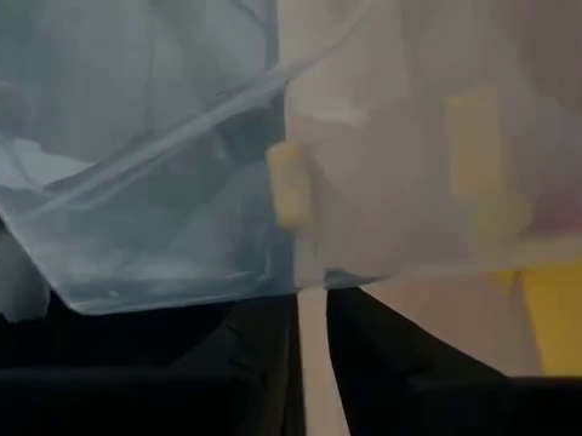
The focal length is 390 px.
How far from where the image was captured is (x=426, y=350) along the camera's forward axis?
65 mm

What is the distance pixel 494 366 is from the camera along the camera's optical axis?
0.684ft

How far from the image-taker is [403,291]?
255mm

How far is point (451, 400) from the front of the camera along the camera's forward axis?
0.045m

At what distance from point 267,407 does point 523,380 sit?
42 mm

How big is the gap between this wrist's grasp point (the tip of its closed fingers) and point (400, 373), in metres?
0.053

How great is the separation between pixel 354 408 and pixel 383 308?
0.021 m

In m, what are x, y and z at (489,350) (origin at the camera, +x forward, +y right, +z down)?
(0.211, 0.103, 0.069)

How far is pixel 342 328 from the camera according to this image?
3.34 inches

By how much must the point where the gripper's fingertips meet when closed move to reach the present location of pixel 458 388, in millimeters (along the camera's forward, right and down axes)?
(-66, 15, -1)

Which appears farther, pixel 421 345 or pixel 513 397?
pixel 421 345

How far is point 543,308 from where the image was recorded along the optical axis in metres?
0.145

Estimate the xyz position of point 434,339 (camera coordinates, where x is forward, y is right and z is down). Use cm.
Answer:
(6.8, 2.4, 2.0)

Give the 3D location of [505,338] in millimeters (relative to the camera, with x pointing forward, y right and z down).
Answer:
(207, 109, 62)

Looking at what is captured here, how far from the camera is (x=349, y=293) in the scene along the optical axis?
0.093 m

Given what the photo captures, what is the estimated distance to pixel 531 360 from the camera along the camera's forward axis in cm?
19.7

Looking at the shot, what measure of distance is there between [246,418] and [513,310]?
0.201 m

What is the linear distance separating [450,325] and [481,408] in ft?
0.677

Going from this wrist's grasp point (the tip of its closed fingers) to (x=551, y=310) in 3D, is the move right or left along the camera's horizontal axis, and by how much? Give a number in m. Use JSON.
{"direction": "right", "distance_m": 0.087}

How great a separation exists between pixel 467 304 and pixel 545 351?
0.081 metres

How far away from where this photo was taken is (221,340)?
0.219ft

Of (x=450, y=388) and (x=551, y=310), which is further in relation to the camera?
(x=551, y=310)

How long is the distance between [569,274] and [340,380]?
10.3 cm

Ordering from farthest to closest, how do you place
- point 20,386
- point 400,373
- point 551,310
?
point 551,310 → point 400,373 → point 20,386

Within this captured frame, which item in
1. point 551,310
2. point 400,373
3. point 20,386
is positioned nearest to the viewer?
point 20,386

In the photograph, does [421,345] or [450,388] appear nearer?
[450,388]
